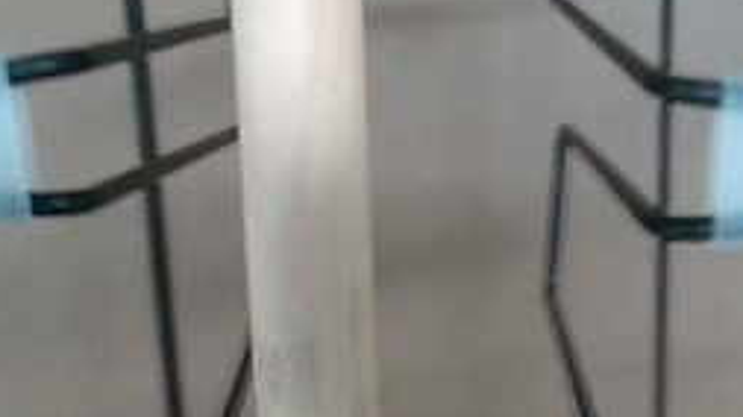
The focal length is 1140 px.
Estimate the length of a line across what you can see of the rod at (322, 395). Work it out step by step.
Actual size ~ 1.3 cm
Edges: (255, 398), (373, 394)
Size in pixels = sqrt((373 - 255)**2 + (398 - 394)**2) = 118 px
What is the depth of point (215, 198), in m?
0.41
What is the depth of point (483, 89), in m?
0.39
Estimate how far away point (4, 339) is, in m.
0.43
